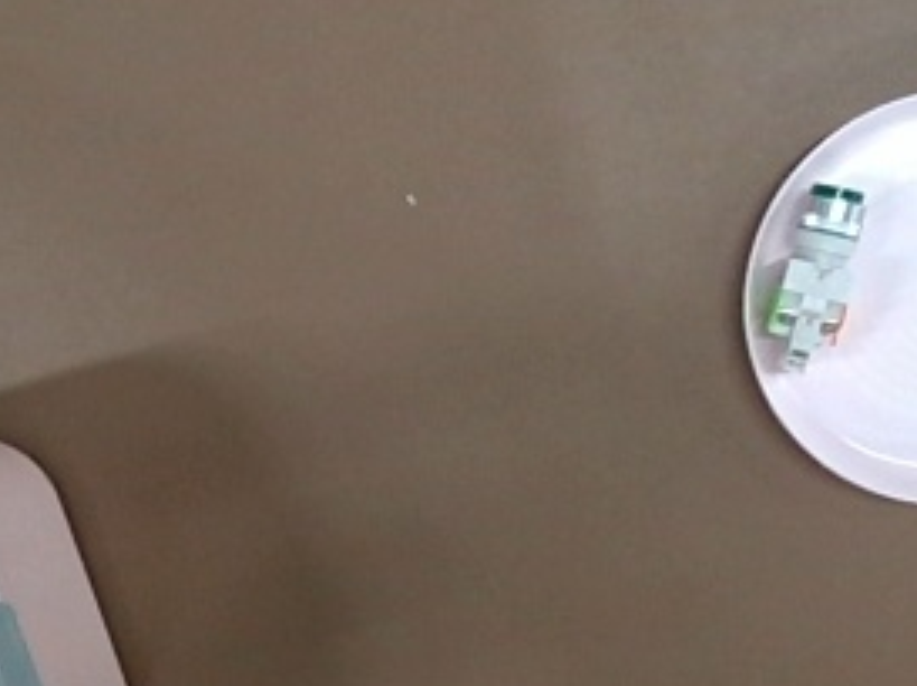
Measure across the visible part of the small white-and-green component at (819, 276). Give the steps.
Actual span ≈ 8.2 cm
Endpoints: (788, 369), (848, 191)
Apparent span = sqrt((848 - 788)^2 + (369 - 191)^2) = 188 px
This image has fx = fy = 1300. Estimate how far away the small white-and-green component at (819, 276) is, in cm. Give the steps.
Depth = focal length * actual span / apparent span = 1300 * 8.2 / 188 = 56.7 cm
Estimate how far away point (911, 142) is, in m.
0.583
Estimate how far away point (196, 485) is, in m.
0.658
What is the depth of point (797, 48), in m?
0.588
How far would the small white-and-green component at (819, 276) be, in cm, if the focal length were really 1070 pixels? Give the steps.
Depth = focal length * actual span / apparent span = 1070 * 8.2 / 188 = 46.7 cm
